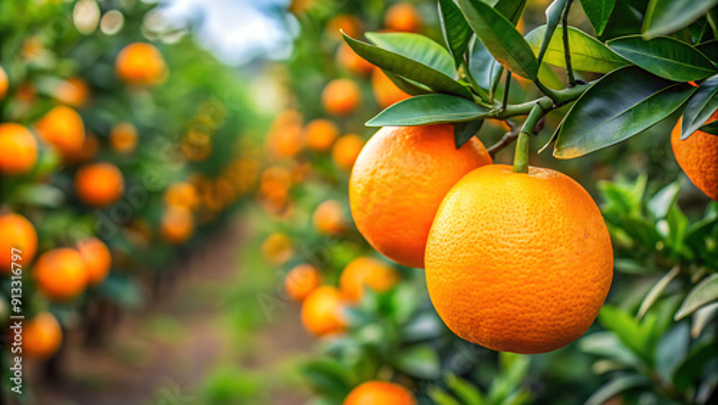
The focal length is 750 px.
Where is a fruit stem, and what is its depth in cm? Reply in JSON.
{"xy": [526, 140], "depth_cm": 32.0}
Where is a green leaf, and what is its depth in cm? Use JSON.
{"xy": [618, 111], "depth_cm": 31.1}
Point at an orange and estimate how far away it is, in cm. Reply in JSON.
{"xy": [519, 259], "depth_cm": 30.3}
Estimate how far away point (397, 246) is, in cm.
34.6
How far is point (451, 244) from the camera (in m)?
0.309
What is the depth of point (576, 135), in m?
0.309
